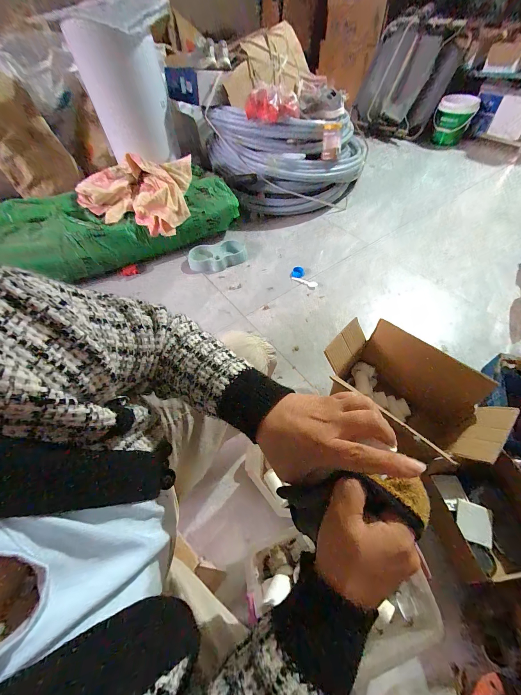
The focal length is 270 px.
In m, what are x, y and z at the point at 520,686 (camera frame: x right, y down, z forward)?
(0.506, 0.659, 0.531)

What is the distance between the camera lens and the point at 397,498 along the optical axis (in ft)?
0.729

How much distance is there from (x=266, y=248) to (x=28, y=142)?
4.840ft

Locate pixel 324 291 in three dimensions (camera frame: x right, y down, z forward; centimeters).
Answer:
(29.5, -26.0, 125.1)

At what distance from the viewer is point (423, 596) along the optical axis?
1.729 feet

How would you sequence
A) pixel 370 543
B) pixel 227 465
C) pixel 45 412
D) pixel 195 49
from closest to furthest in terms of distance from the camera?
pixel 45 412 < pixel 370 543 < pixel 227 465 < pixel 195 49

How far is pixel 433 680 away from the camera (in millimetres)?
590

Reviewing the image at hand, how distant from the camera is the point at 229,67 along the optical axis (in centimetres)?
155.1

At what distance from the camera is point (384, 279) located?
1306 millimetres

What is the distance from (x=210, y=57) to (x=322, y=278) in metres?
1.365

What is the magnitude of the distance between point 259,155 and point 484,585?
1.845m

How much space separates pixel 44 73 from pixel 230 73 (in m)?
0.954

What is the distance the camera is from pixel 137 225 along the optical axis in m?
1.238

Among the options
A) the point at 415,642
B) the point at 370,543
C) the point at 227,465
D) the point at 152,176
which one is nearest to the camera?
the point at 370,543

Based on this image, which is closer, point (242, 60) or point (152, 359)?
point (152, 359)

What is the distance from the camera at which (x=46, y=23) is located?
4.058 ft

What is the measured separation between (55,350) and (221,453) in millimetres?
725

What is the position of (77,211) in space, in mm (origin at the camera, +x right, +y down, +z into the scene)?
(-798, -590, 1184)

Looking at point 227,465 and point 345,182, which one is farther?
point 345,182

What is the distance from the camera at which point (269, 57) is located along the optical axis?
58.49 inches

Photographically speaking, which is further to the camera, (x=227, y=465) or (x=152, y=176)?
(x=152, y=176)

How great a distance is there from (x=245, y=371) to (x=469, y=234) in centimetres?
194.9

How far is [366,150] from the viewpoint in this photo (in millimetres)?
1983
